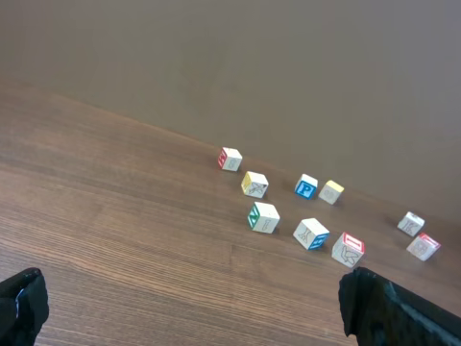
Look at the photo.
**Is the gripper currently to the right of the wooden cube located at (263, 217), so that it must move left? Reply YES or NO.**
NO

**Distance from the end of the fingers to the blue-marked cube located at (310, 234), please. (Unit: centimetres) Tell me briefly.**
The gap is 36.7 centimetres.

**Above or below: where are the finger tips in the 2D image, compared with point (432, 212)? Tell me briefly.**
The finger tips appear below point (432, 212) in the 2D image.

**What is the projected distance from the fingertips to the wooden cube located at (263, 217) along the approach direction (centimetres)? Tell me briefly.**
That'd be 27.9 centimetres.

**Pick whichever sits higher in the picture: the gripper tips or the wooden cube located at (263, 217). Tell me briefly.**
The wooden cube located at (263, 217) is higher in the picture.

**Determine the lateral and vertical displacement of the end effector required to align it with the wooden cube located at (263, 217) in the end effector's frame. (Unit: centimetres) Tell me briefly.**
Shift 8.4 centimetres right and 16.5 centimetres down.

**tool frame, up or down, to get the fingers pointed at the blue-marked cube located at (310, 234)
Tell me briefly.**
Shift down.

